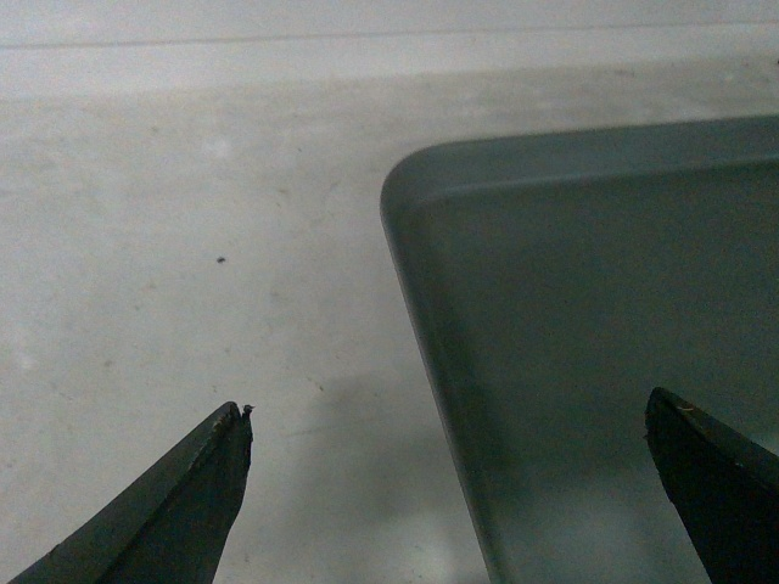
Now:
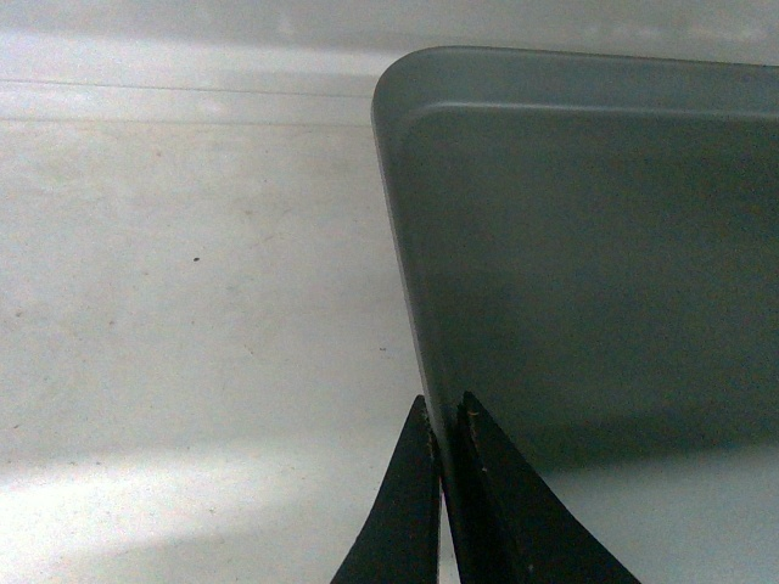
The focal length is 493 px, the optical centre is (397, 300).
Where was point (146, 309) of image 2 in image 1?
[157, 338]
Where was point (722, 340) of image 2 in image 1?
out of view
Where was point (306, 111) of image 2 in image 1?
[339, 59]
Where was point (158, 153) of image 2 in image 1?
[154, 128]
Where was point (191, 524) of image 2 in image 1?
out of view
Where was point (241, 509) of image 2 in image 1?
out of view
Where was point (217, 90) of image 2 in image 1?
[223, 39]
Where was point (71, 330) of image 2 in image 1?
[47, 381]
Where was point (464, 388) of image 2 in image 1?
on the gripper
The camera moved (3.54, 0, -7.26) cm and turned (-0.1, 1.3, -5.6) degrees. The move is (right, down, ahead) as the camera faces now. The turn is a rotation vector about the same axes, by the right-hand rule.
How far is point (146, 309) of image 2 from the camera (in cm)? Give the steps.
Same point in image 1: (157, 338)
Lens distortion: small
With the camera's turn undone = (157, 338) rotated by (0.1, -1.3, 5.6) degrees = (140, 313)
Parallax in x = 140 − 146 = -6 px, too small to triangulate
Depth by eye ≈ 21.7 cm
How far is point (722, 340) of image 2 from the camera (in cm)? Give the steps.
Same point in image 1: out of view, so can't triangulate
Depth by eye ≈ 12.7 cm
